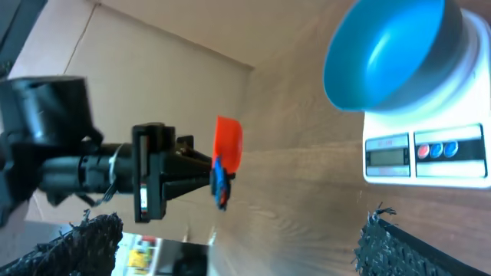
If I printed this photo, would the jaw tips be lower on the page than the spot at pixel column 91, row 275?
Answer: No
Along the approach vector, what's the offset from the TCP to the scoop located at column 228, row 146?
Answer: 14.6 cm
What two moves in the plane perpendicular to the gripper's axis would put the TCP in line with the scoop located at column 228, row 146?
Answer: Left 1.6 cm, then down 3.8 cm
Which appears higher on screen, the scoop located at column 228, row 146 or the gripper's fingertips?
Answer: The scoop located at column 228, row 146
